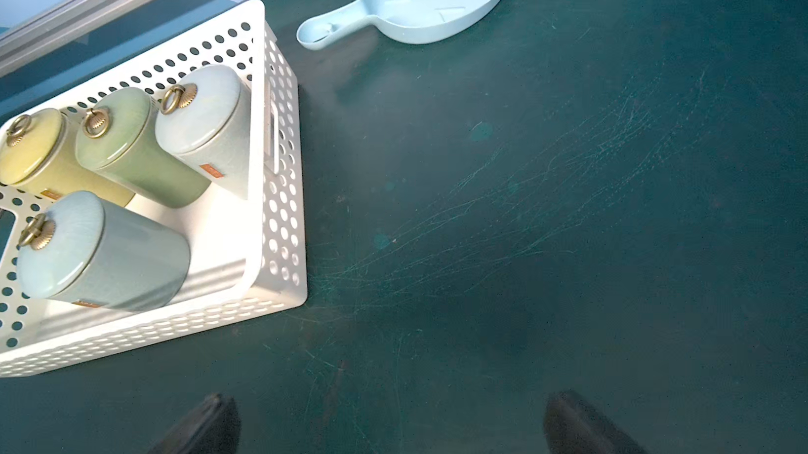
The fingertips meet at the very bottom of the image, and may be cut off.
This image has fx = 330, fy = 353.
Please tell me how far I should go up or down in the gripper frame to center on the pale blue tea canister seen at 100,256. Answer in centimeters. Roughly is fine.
down 4 centimeters

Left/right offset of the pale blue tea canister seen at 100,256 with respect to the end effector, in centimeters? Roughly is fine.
left 22 centimeters

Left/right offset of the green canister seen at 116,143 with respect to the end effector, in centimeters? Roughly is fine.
left 23 centimeters

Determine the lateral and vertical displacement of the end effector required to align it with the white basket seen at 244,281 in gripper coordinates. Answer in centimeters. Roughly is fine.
left 9 centimeters and down 3 centimeters

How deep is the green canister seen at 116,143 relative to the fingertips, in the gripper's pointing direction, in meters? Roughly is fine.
0.22 meters

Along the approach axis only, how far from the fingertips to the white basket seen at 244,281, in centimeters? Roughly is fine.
10 centimeters

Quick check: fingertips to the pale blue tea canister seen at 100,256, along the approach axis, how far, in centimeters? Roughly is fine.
15 centimeters

